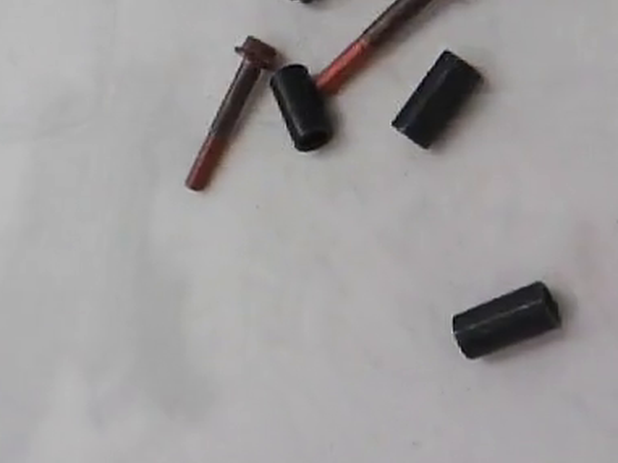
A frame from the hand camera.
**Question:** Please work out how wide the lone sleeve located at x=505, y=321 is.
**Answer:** 1.7 cm.

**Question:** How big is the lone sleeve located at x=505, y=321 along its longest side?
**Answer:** 3.6 cm.

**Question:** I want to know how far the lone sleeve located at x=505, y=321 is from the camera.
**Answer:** 27.9 cm.

